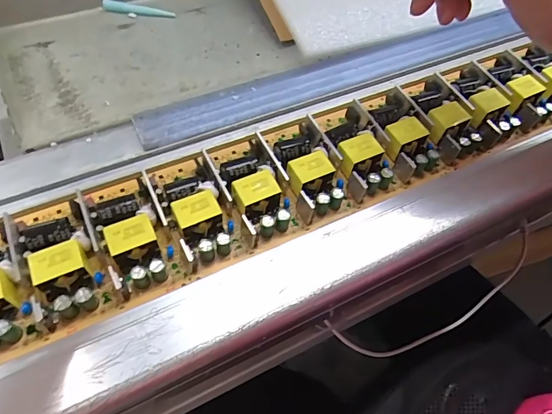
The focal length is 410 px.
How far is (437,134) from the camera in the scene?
332 millimetres

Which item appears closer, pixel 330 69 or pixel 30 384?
pixel 30 384

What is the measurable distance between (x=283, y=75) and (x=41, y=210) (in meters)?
0.219

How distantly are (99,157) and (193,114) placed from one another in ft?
0.259

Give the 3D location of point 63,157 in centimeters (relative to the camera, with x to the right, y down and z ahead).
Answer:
(-15.5, -3.6, 29.6)

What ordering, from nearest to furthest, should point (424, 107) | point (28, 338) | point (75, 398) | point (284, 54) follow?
point (75, 398)
point (28, 338)
point (424, 107)
point (284, 54)

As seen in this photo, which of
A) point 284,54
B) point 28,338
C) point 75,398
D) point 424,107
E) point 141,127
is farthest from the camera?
point 284,54

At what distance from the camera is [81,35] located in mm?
373

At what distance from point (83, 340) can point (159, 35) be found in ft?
0.901

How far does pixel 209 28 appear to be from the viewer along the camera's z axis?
39.3cm

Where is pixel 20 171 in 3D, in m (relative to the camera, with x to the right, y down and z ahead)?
(-0.180, -0.025, 0.287)

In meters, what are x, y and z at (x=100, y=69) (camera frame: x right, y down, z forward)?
(-0.150, -0.117, 0.348)

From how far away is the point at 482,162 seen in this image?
0.328m

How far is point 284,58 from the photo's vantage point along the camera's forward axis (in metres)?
0.374

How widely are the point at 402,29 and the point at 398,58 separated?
0.107ft

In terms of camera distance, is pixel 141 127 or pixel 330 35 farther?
pixel 330 35

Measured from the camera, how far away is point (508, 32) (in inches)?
16.64

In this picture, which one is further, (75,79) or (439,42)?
(439,42)

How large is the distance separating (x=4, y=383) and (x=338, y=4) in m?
0.381

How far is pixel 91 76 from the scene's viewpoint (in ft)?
1.131

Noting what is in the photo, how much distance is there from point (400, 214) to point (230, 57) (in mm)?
207

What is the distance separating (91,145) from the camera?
304 millimetres

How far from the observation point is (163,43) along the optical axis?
370mm
